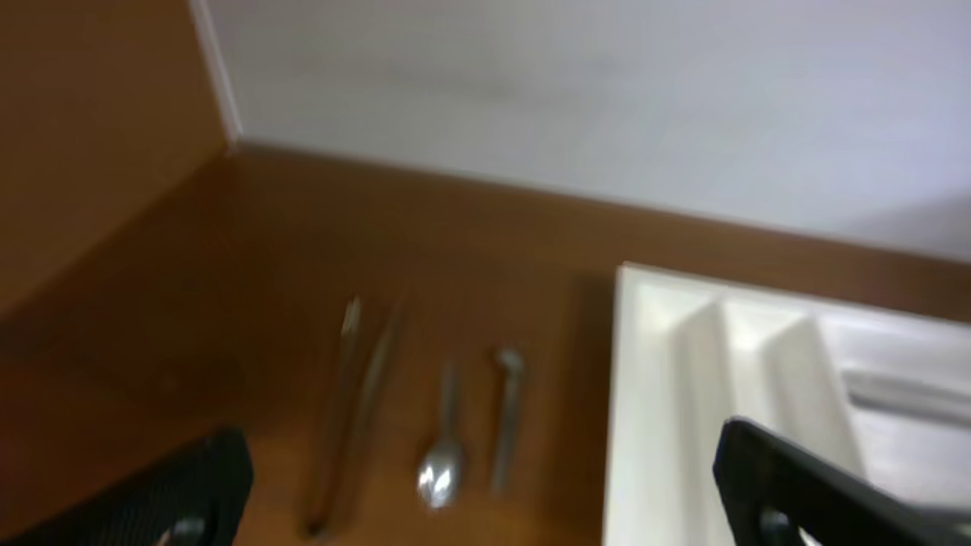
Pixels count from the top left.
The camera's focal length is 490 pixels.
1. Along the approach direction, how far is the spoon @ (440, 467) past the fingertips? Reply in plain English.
Along the gripper's pointing direction, the spoon @ (440, 467) lies ahead of the fingertips by 7.8in.
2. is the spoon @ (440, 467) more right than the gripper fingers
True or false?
false
